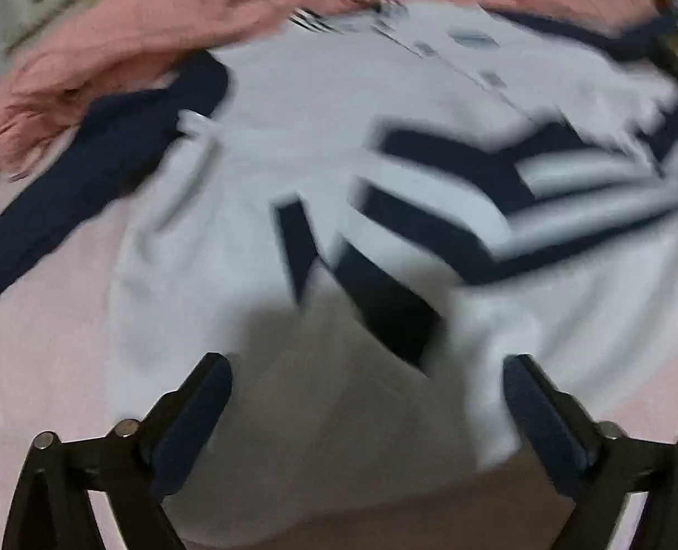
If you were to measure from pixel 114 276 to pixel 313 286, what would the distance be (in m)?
0.10

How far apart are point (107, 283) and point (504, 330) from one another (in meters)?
0.20

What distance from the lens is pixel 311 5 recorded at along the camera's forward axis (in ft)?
1.47

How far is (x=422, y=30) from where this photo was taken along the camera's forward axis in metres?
0.35

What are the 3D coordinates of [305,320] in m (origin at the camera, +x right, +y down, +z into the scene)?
(-0.013, 0.018, 0.134)

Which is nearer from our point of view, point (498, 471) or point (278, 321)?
point (498, 471)

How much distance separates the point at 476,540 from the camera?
75 mm

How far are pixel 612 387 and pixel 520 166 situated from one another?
0.419ft

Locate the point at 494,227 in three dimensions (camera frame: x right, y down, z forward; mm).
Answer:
(72, -22, 144)

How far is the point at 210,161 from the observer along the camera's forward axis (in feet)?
0.72

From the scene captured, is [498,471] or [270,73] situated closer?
[498,471]

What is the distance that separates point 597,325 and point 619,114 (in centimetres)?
23.4

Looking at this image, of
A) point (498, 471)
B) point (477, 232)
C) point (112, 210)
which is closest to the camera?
point (498, 471)

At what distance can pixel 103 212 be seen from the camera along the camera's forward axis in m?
0.21

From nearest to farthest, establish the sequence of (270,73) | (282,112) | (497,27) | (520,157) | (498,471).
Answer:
1. (498,471)
2. (520,157)
3. (282,112)
4. (270,73)
5. (497,27)

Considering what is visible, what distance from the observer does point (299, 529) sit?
8.7cm

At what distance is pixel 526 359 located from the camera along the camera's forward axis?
9.2 centimetres

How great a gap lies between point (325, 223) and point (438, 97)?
0.15 meters

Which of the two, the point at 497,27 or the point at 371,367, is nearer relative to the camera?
the point at 371,367

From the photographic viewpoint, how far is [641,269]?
4.15 inches

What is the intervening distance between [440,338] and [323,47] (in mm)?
372

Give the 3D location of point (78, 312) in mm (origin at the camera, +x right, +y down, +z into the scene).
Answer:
(-154, 24, 157)

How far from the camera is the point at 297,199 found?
17.8 centimetres
